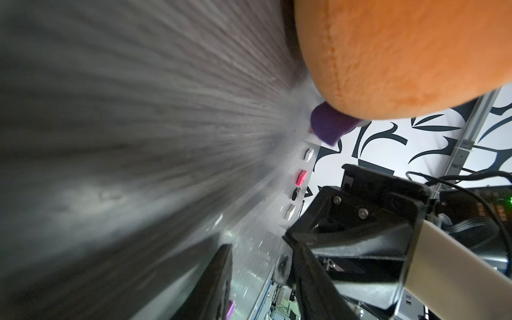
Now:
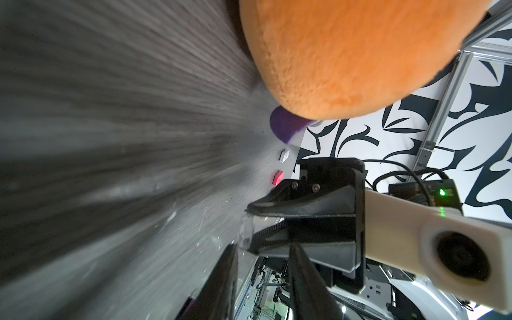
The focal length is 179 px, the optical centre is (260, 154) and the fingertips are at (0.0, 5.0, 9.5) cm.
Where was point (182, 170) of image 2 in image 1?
[231, 172]
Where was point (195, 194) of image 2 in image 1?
[238, 196]
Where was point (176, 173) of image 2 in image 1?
[226, 176]
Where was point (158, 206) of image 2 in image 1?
[210, 209]
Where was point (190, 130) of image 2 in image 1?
[240, 132]
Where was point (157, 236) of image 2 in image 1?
[208, 239]
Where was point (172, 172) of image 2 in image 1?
[223, 175]
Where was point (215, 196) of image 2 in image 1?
[252, 198]
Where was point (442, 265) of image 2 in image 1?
out of view
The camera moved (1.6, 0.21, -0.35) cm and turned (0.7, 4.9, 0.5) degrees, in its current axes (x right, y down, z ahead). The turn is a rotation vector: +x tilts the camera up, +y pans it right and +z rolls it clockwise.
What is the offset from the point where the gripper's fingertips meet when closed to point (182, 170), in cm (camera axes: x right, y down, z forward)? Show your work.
Same point in image 1: (231, 172)
Lens distortion: small
Corrected for the turn = (231, 172) rotated by (-0.7, -4.9, -0.5) degrees = (215, 175)
Shift in x = 215 - 182 = 33 px
Pixels from centre = 215 - 260 = -45 px
Depth = (focal length × move right - pixels from centre × move ahead) / shift = (179 × 1.6 - (-45) × (-0.35)) / 33 = (286.4 - 15.75) / 33 = 270.65 / 33 = 8.2 cm
Right of the camera = (x - centre x) × depth / focal length = (182 - 260) × 8.2 / 179 = -3.6 cm
Down from the camera = (y - centre y) × depth / focal length = (170 - 154) × 8.2 / 179 = 0.7 cm
From the fingertips = (right, down, depth) - fingertips = (-3.6, 0.7, 8.2) - (0.0, 5.0, 9.5) = (-3.6, -4.3, -1.3) cm
Between the fingers? no
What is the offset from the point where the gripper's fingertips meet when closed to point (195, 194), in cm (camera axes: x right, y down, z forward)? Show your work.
Same point in image 1: (238, 196)
Lens distortion: small
Corrected for the turn = (238, 196) rotated by (-0.7, -4.9, -0.5) degrees = (223, 199)
Shift in x = 223 - 195 = 28 px
Pixels from centre = 223 - 260 = -37 px
Depth = (focal length × move right - pixels from centre × move ahead) / shift = (179 × 1.6 - (-37) × (-0.35)) / 28 = (286.4 - 12.95) / 28 = 273.45 / 28 = 9.8 cm
Right of the camera ≈ -3.5 cm
Down from the camera ≈ 2.0 cm
From the fingertips = (right, down, depth) - fingertips = (-3.5, 2.0, 9.8) - (0.0, 5.0, 9.5) = (-3.5, -3.0, 0.3) cm
Between the fingers? no
